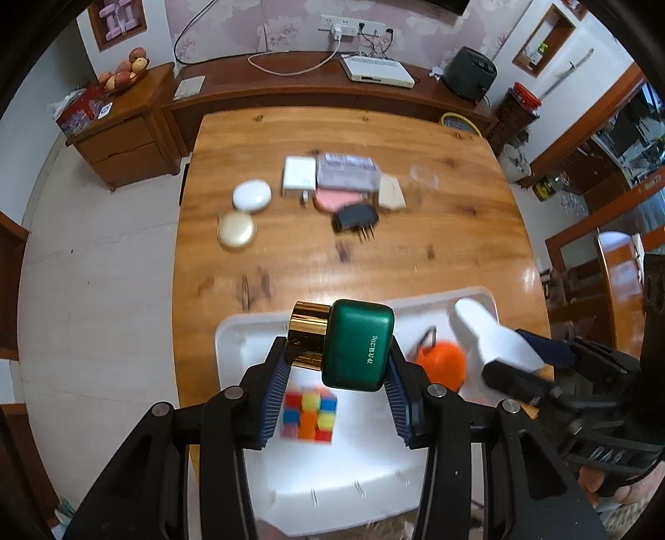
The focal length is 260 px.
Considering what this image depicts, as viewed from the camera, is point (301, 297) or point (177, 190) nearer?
point (301, 297)

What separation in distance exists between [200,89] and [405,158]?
3.258 feet

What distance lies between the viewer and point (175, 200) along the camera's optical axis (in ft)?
3.246

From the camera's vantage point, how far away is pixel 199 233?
0.315 metres

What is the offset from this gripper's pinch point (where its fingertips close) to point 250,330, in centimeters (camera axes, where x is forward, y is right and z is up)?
(13.3, -9.0, -2.2)

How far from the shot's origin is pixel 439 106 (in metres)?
0.989

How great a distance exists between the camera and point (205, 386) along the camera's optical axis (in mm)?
266

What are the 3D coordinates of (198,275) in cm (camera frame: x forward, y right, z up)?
(30.1, -17.6, 0.4)

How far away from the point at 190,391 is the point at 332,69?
4.268ft

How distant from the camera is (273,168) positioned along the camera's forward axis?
0.362 metres

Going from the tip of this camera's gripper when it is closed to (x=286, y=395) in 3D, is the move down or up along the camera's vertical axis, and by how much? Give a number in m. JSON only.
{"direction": "down", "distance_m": 0.082}

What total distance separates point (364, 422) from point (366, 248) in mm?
232

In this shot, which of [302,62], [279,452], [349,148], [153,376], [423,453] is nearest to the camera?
[279,452]

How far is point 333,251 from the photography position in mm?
340

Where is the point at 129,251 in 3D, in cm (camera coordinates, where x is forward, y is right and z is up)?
(88.8, -93.1, 12.2)

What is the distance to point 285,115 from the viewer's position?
0.399 m

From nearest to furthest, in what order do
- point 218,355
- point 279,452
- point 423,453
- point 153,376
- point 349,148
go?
1. point 218,355
2. point 279,452
3. point 423,453
4. point 349,148
5. point 153,376

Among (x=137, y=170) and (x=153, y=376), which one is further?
(x=137, y=170)

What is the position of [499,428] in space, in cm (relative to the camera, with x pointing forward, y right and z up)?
(5.4, 5.0, -4.5)

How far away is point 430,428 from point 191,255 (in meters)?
0.336

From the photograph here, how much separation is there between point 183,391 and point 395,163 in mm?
477

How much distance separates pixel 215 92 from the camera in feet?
2.524

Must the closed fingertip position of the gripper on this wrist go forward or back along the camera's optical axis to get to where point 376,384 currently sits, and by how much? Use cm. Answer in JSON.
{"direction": "back", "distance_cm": 3.6}

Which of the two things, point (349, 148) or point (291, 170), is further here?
point (349, 148)

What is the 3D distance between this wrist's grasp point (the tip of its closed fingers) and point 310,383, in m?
0.185

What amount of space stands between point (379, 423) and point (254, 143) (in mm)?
462

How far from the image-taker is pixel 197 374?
0.878 ft
